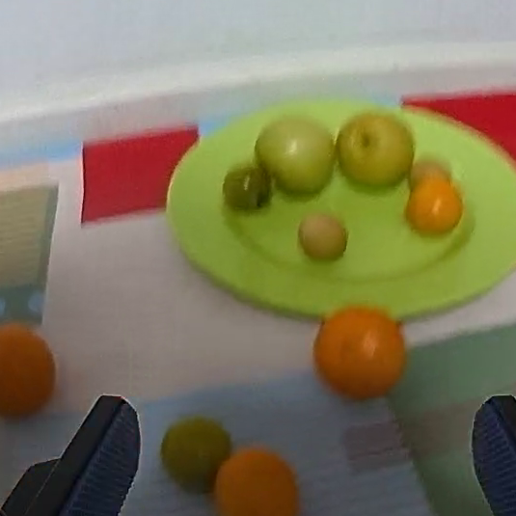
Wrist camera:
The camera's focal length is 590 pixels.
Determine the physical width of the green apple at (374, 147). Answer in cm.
It measures about 4.7 centimeters.
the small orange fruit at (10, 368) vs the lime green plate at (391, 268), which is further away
I'd go with the lime green plate.
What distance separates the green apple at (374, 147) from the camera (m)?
I'd say 0.349 meters.
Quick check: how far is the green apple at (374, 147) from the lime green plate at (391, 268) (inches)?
Around 3.0 inches.
